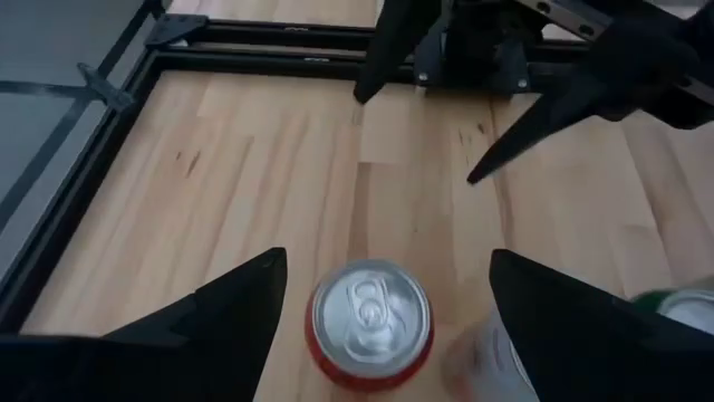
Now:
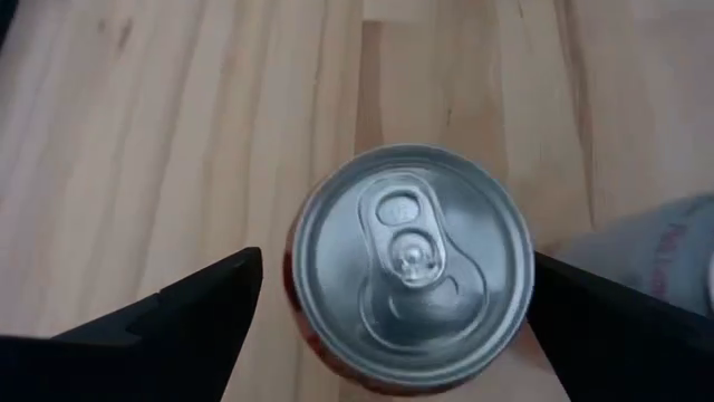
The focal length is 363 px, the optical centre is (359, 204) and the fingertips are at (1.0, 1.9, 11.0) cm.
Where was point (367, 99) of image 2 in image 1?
[359, 217]
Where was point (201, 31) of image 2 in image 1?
[247, 162]
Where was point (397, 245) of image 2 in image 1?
[363, 307]
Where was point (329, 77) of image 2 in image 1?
[333, 200]
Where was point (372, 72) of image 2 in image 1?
[363, 197]
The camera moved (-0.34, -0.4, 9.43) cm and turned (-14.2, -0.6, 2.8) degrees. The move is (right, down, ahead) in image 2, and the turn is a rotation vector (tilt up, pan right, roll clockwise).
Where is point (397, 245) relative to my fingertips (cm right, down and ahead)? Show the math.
Match in image 1: (363, 307)
Lens distortion: small
With the camera's turn undone = (363, 307) rotated by (14.2, 0.6, -2.8) degrees = (369, 214)
Shift in y = 214 - 245 = -31 px
Pixels from centre = 214 - 204 = 10 px
Depth = (focal length · move down - pixels from centre · move ahead) / shift = (363 · (-0.4) - 10 · 9.43) / (-31) = (-145.2 - 94.3) / (-31) = -239.5 / (-31) = 7.7 cm
Right of the camera = (x - centre x) · depth / focal length = (397 - 359) · 7.7 / 363 = 0.8 cm
Down from the camera = (y - centre y) · depth / focal length = (245 - 204) · 7.7 / 363 = 0.9 cm
Offset = (right, down, depth) - fingertips = (0.8, 0.9, 7.7) - (1.0, 1.9, 11.0) = (-0.2, -1.0, -3.3) cm
Between the fingers? no
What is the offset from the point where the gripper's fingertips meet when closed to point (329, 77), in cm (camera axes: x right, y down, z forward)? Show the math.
Match in image 1: (333, 200)
Lens distortion: small
With the camera's turn undone = (333, 200) rotated by (14.2, 0.6, -2.8) degrees = (334, 109)
Shift in y = 109 - 77 = 32 px
Pixels from centre = 109 - 204 = -95 px
Depth = (focal length · move down - pixels from centre · move ahead) / shift = (363 · (-0.4) - (-95) · 9.43) / 32 = (-145.2 - (-895.85)) / 32 = 750.65 / 32 = 23.5 cm
Right of the camera = (x - centre x) · depth / focal length = (329 - 359) · 23.5 / 363 = -1.9 cm
Down from the camera = (y - centre y) · depth / focal length = (77 - 204) · 23.5 / 363 = -8.2 cm
Offset = (right, down, depth) - fingertips = (-1.9, -8.2, 23.5) - (1.0, 1.9, 11.0) = (-2.9, -10.1, 12.5) cm
Between the fingers? no
